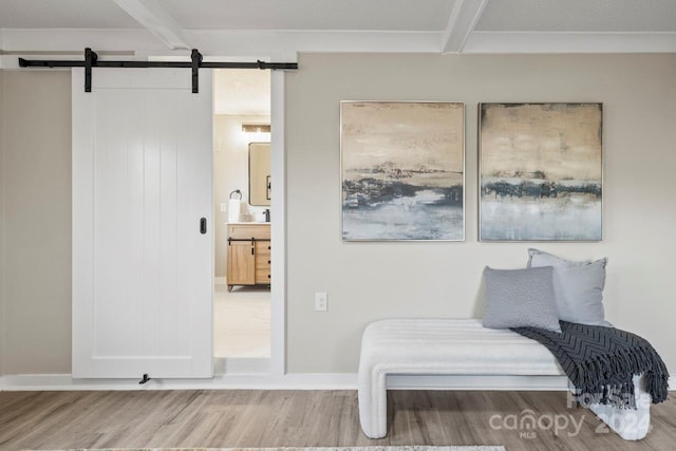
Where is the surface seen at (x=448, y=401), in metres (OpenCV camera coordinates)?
(0.68, 1.09, 2.60)

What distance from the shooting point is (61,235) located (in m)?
2.82

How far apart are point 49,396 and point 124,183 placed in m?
1.45

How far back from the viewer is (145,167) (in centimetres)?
278

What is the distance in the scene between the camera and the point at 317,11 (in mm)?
2521

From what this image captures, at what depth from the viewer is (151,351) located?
2.78m

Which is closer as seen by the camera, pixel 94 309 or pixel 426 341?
pixel 426 341

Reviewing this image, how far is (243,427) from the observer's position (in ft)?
7.53

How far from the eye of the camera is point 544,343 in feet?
7.25

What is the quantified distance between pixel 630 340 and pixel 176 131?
9.57 feet

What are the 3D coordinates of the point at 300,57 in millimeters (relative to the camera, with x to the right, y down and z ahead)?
(-251, -1125, 2822)

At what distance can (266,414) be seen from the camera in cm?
244

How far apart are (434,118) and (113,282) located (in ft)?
7.83

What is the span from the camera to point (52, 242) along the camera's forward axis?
2.82 metres

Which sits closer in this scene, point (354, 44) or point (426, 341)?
point (426, 341)

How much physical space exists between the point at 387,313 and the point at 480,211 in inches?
36.1

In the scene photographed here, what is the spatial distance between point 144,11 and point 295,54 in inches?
36.1

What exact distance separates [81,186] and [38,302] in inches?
33.3

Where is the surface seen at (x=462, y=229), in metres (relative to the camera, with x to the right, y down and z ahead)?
(0.82, 0.03, 2.80)

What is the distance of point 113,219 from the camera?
278 cm

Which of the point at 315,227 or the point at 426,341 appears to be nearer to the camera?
the point at 426,341
